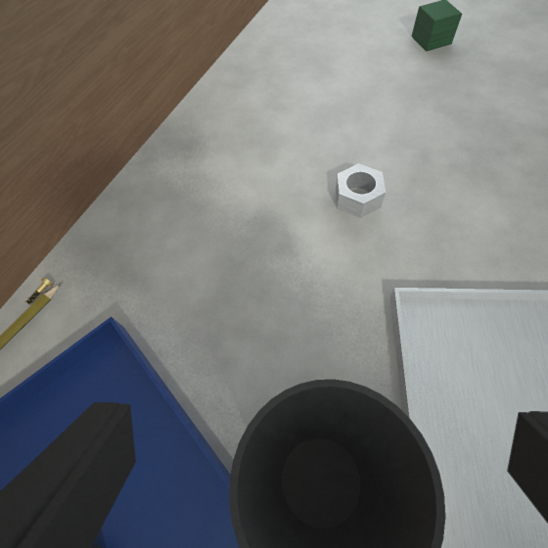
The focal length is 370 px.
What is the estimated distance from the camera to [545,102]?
374 mm

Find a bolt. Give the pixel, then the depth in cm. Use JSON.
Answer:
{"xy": [39, 290], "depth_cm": 30.0}

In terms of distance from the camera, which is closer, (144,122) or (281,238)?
(281,238)

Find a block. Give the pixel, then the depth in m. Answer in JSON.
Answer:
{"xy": [435, 24], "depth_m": 0.400}

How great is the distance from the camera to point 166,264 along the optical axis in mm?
311

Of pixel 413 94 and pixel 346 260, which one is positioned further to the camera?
pixel 413 94

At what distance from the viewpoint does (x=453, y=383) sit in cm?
24.8

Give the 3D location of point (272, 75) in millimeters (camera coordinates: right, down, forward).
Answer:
(-2, -227, 423)

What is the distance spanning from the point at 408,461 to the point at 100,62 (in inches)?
18.64

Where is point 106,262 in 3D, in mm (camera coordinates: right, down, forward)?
(-144, -10, 316)

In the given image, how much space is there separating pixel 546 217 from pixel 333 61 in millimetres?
283

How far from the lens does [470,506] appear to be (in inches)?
8.48

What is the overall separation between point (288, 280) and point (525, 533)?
0.696 feet

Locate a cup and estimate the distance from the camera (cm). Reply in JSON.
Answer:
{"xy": [335, 474], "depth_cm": 22.7}

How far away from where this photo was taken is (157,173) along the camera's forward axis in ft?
1.187

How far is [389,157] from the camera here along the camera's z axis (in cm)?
35.2

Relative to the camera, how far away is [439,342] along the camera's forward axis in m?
0.262

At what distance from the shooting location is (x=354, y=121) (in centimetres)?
37.8

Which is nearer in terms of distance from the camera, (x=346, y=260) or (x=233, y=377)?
(x=233, y=377)

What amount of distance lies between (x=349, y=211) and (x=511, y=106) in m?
0.217

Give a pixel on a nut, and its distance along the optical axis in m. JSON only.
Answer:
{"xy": [361, 181], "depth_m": 0.329}
